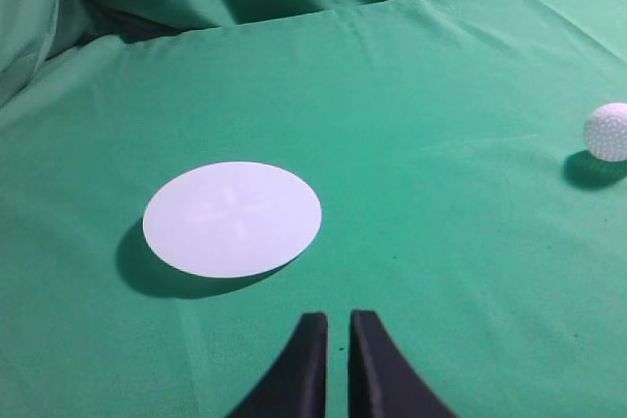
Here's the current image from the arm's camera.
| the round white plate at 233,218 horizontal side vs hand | left |
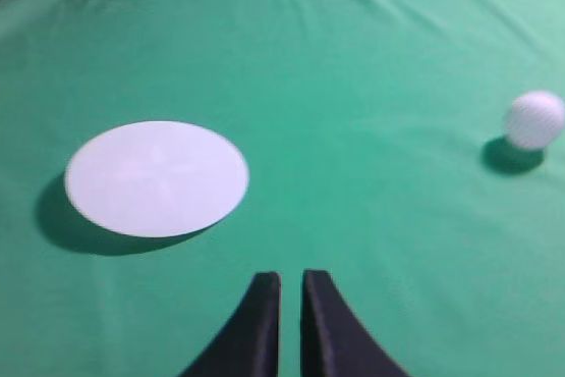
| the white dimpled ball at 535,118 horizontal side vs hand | right |
